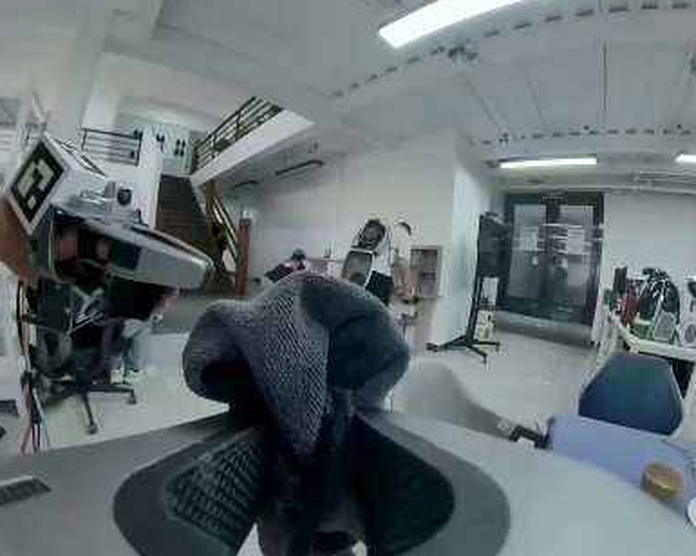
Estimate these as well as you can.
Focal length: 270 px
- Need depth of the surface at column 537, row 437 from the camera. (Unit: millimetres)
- I'd say 704 mm.
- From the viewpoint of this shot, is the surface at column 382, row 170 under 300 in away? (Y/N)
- Y
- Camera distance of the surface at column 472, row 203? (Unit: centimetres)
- 378.1 cm, roughly.
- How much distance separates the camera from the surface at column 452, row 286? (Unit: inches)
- About 141.1 in from the camera.
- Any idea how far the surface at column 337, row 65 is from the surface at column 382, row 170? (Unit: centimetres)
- Around 191.0 cm, point to point.
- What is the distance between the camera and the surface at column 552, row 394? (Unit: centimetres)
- About 230.3 cm.
